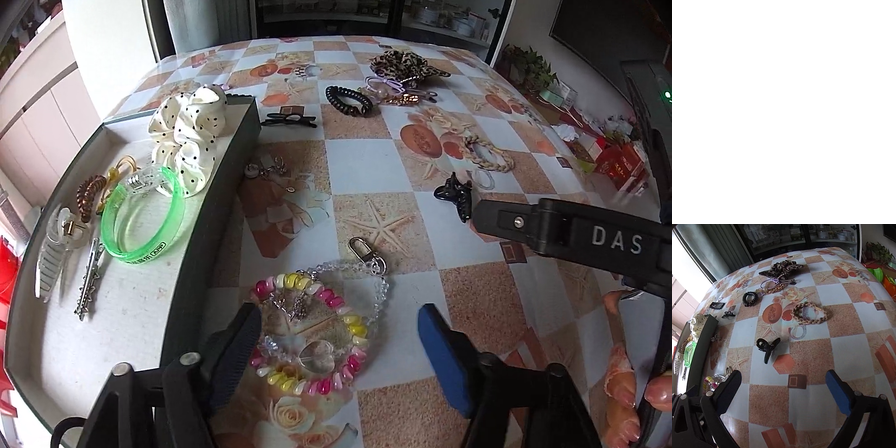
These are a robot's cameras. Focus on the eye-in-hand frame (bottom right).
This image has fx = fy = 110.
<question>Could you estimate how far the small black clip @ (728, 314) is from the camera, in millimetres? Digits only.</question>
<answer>246</answer>
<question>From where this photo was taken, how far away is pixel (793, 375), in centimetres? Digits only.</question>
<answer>14</answer>
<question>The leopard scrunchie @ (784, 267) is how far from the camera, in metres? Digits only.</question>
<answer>0.23</answer>
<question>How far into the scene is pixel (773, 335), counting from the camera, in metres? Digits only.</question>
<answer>0.18</answer>
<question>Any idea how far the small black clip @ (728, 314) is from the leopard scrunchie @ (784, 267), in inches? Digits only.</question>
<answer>7</answer>
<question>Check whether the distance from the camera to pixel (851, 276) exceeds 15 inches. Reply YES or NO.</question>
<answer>NO</answer>
